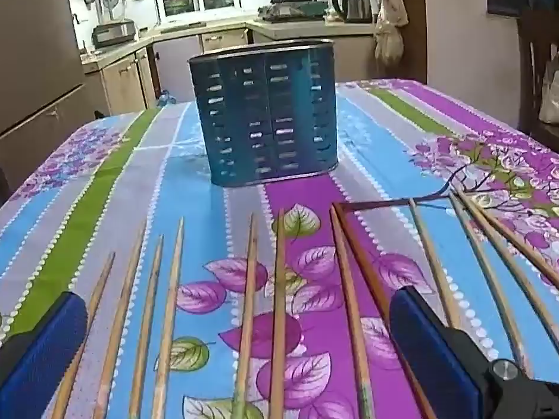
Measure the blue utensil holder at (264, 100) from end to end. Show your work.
True span ≈ 14.2 cm
Endpoints: (200, 122), (334, 101)
Span in pixels = √((334 − 200)² + (122 − 101)²) = 136 px
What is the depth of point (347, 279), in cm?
24.2
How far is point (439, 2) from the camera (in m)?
1.15
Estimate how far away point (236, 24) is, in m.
2.72
